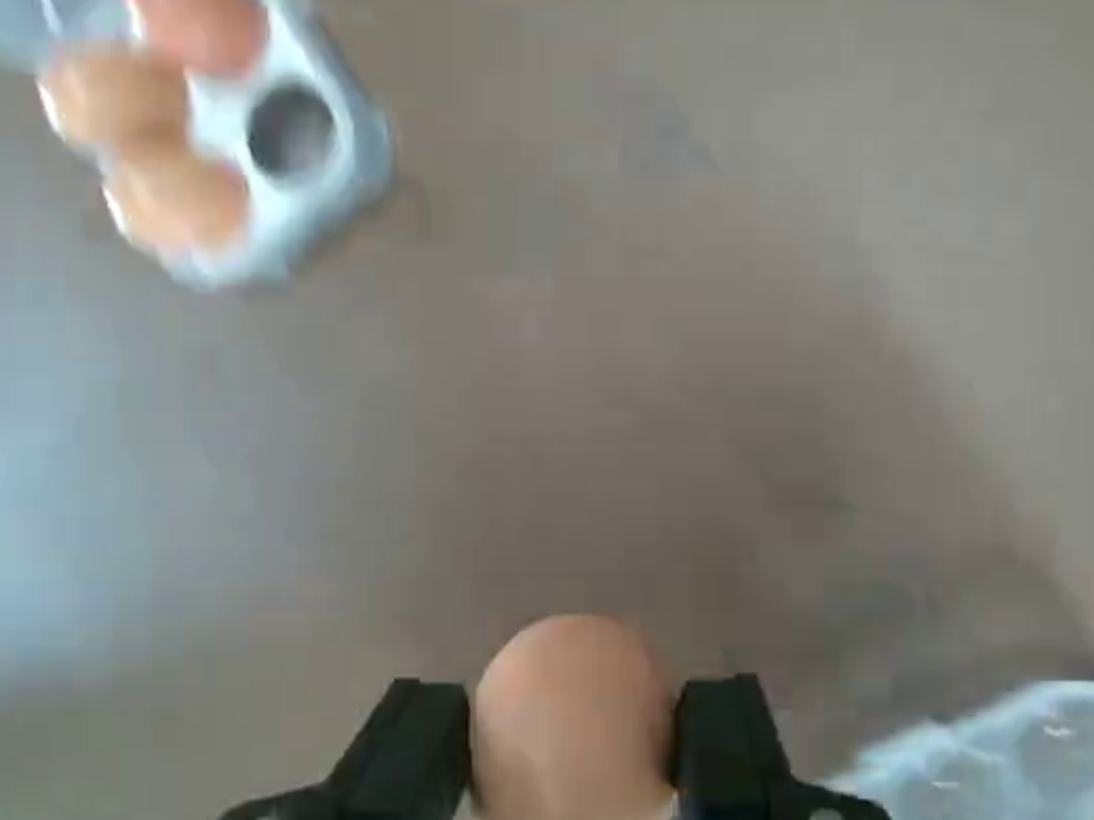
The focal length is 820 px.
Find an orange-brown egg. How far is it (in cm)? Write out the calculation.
Location: (568, 734)
Edge pixels: (473, 752), (669, 752)
Size in pixels = 669 - 473 = 196 px
Physical size ≈ 3.1 cm
Distance = focal length * physical size / size in pixels = 820 * 3.1 / 196 = 13.0 cm
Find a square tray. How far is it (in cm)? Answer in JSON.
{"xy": [222, 121], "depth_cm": 31.7}
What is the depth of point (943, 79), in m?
0.276
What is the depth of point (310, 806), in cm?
10.2
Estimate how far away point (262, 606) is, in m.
0.392
